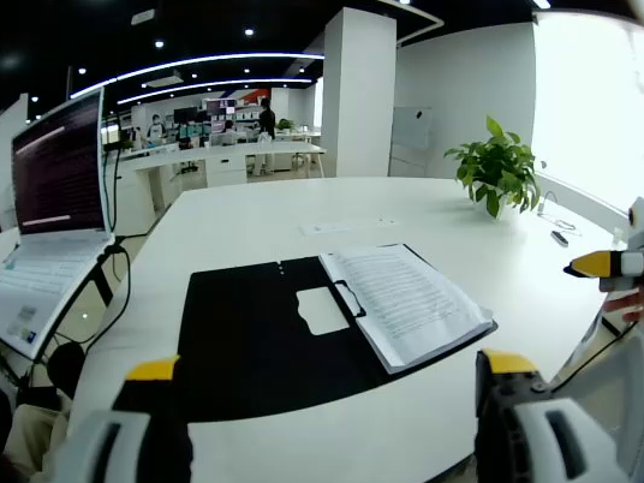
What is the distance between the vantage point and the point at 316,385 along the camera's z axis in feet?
0.884

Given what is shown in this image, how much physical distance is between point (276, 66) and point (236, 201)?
645.8 cm

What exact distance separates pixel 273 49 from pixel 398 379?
5801 millimetres

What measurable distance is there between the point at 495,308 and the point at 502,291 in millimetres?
71

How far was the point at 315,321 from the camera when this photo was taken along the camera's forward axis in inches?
14.46

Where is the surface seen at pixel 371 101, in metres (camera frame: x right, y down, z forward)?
(0.588, -1.691, 2.679)

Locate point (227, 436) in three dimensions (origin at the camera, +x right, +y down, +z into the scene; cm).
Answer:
(-10.4, 20.9, 19.8)

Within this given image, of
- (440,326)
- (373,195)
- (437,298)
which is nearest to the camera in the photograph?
(440,326)

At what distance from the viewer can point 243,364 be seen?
11.44 inches

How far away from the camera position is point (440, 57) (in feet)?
8.214

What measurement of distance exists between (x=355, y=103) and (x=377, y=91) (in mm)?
352

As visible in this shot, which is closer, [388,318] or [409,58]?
[388,318]

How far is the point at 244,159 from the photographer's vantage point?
2.286m

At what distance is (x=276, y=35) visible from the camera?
139.60 inches

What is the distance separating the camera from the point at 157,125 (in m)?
4.432

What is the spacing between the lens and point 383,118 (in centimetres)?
282.5

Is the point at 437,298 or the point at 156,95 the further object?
the point at 156,95

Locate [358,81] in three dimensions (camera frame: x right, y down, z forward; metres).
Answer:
(0.412, -1.878, 2.511)

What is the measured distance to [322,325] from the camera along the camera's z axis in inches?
14.14

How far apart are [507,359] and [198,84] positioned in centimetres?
735.2

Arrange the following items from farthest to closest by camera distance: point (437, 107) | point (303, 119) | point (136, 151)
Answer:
point (303, 119)
point (136, 151)
point (437, 107)

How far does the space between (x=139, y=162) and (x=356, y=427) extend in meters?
3.181
